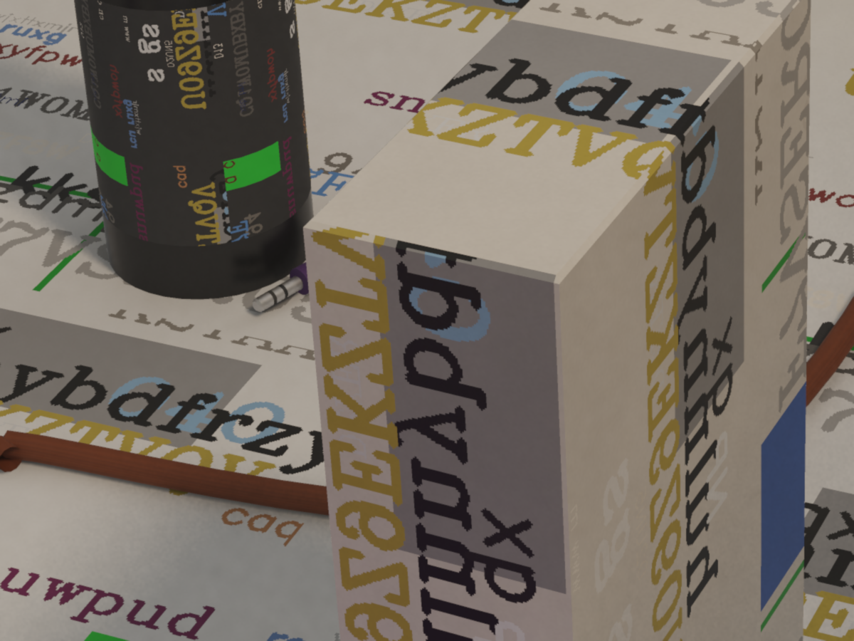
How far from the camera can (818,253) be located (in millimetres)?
746

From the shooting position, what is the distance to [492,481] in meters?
0.438

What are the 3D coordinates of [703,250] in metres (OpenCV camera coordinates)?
(0.041, -0.010, 0.462)

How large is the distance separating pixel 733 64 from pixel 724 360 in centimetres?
4.9

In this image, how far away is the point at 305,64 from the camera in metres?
0.841

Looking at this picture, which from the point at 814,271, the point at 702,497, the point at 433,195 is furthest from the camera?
the point at 814,271

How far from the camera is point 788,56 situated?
1.570 feet

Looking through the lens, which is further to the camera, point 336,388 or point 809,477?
point 809,477

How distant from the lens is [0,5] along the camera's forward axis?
88.1 centimetres

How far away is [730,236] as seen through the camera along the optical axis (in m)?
0.472

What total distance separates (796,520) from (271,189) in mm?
235

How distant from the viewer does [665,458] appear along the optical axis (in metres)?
0.466

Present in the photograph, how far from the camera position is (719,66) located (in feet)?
1.510

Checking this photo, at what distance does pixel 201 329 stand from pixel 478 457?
0.303 meters

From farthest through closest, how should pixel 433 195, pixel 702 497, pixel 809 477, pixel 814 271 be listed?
1. pixel 814 271
2. pixel 809 477
3. pixel 702 497
4. pixel 433 195

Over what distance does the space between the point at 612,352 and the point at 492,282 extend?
0.087ft

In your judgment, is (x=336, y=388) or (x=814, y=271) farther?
(x=814, y=271)

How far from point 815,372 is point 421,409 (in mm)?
270

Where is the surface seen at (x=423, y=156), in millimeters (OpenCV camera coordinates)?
(0, -23, 443)

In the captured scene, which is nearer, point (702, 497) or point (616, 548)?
point (616, 548)

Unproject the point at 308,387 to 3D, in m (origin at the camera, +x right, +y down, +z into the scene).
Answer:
(-0.027, 0.015, 0.710)

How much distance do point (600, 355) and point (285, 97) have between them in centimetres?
30.7

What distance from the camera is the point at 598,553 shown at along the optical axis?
1.473 ft
